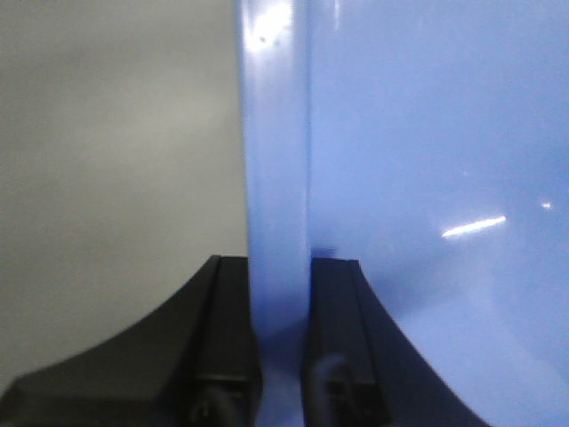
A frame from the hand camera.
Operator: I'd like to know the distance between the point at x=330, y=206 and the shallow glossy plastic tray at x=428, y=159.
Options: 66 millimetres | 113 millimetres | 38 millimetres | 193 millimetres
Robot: 38 millimetres
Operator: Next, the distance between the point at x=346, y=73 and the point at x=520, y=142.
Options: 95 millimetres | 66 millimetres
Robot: 66 millimetres
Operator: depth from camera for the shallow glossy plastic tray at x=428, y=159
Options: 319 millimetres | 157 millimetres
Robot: 157 millimetres
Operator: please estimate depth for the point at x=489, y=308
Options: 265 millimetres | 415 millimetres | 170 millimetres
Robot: 170 millimetres
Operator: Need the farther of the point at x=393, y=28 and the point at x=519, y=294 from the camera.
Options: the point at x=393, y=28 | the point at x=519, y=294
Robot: the point at x=519, y=294
